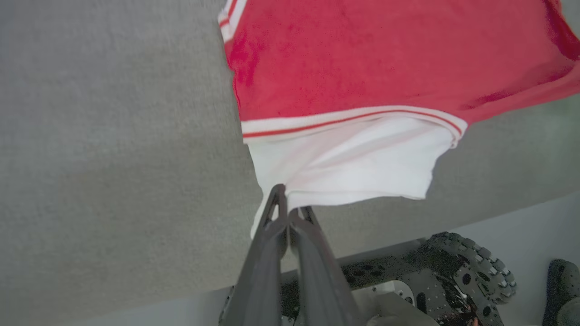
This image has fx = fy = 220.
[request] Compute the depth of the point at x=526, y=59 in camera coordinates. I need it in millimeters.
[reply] 196 millimeters.
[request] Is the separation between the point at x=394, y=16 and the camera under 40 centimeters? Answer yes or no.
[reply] Yes.
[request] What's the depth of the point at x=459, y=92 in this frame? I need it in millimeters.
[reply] 192 millimeters.
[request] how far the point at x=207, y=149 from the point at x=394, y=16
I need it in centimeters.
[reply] 19.0 centimeters.
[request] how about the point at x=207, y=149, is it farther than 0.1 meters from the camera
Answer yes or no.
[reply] Yes.
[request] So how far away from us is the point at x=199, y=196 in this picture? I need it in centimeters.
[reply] 18.4 centimeters.
